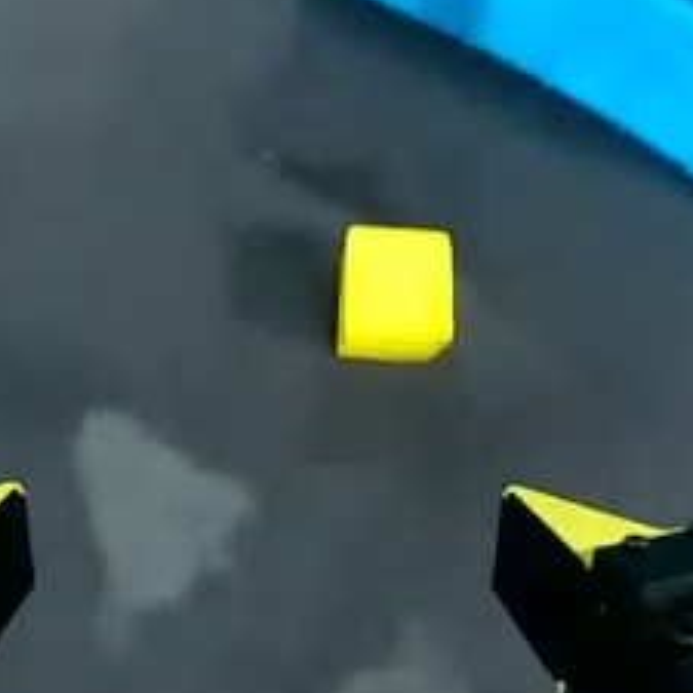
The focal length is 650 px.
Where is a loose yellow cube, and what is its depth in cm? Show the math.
Pixel: (392, 294)
Opposite edges: (340, 294), (454, 294)
Size in the image = 454 - 340 = 114 px
True size ≈ 3.2 cm
Distance = focal length × true size / size in the image = 650 × 3.2 / 114 = 18.2 cm
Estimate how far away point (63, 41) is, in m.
0.25
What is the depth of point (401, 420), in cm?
19.4
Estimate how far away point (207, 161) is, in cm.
22.7
